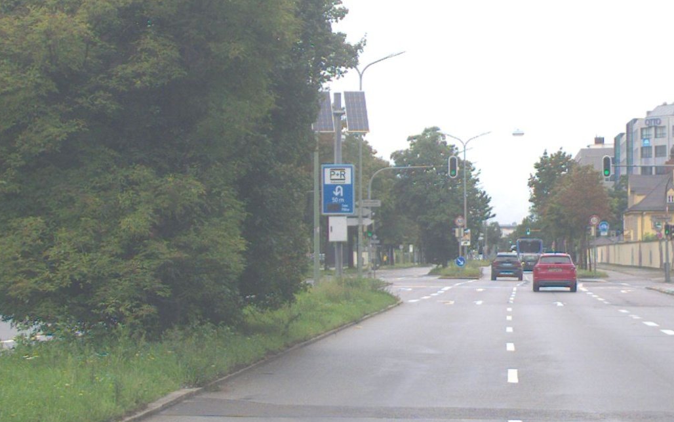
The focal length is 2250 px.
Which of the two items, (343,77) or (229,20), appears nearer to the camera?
(229,20)

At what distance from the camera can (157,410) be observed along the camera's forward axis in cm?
1948

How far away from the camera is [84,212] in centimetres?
2560

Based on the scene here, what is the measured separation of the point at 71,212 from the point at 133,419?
8009 millimetres

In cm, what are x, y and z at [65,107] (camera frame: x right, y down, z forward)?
(-308, -116, 2564)

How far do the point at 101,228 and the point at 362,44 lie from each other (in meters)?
8.05

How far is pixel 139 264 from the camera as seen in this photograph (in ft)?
82.0

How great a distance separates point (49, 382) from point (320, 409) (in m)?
3.22

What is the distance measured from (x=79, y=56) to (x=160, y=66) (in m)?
1.14

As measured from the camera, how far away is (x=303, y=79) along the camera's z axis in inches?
1241

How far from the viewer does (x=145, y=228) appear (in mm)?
25263

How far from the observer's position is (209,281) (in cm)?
2815

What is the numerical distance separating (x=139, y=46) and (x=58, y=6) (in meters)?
4.94

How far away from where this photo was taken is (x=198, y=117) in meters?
26.9

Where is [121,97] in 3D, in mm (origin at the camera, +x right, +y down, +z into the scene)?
(-2735, -1430, 28639)

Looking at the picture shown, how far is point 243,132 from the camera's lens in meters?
26.6

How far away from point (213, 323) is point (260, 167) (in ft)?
15.8

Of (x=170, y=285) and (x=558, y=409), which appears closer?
(x=558, y=409)

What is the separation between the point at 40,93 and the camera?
25522 mm

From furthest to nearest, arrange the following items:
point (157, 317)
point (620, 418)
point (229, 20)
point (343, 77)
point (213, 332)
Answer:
1. point (343, 77)
2. point (213, 332)
3. point (229, 20)
4. point (157, 317)
5. point (620, 418)

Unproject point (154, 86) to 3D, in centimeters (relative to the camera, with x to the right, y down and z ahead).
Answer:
(-208, -141, 2567)

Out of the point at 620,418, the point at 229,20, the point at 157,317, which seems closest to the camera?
the point at 620,418

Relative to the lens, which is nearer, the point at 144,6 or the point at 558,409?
the point at 558,409
